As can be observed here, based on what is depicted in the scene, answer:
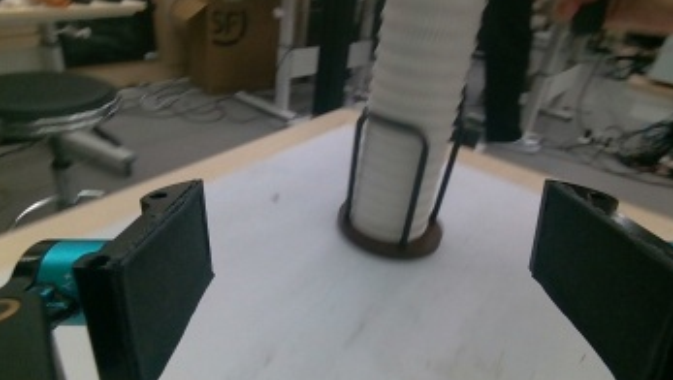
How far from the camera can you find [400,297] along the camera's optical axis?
1.152 feet

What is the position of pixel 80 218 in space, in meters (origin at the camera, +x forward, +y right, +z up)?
(0.396, -0.243, -0.027)

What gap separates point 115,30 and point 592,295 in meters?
2.808

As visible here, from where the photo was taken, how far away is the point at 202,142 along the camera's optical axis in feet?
6.515

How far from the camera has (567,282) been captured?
9.0 cm

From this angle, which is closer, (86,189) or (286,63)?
(86,189)

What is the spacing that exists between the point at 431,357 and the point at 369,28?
2803 mm

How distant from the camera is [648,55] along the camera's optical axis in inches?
182.82

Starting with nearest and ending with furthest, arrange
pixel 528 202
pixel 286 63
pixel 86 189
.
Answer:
pixel 528 202 → pixel 86 189 → pixel 286 63

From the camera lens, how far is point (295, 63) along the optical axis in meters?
2.260

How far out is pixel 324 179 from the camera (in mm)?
514

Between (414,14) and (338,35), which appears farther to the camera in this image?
(338,35)

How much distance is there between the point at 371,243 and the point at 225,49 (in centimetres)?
237.6

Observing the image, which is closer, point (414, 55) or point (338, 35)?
point (414, 55)

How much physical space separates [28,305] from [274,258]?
0.316 meters

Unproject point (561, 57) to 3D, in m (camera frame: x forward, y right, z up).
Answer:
(2.603, 1.383, 0.817)

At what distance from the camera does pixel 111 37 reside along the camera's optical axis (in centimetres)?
239.2

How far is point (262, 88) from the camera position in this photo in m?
2.743

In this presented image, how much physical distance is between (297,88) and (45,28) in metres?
1.480

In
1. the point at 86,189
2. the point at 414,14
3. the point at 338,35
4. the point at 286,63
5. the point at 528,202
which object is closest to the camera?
the point at 414,14

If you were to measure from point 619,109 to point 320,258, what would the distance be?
12.549 ft

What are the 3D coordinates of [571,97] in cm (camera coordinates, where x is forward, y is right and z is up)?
(337.4, 187.3, 73.5)

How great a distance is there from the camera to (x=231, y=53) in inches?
99.28
